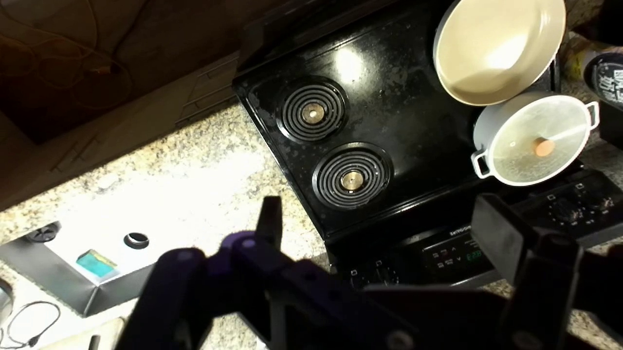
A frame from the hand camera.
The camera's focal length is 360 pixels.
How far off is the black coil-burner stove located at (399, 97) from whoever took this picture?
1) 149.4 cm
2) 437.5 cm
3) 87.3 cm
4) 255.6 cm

3

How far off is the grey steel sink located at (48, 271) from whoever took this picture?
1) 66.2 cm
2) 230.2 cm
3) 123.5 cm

3

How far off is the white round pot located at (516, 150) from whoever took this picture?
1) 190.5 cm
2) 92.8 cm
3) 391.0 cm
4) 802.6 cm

2

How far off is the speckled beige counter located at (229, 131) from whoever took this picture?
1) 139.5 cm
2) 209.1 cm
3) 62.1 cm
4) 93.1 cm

4

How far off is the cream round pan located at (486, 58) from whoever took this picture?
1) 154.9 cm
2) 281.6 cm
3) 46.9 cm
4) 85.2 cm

4

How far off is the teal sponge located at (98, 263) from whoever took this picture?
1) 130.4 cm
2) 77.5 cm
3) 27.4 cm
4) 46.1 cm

1

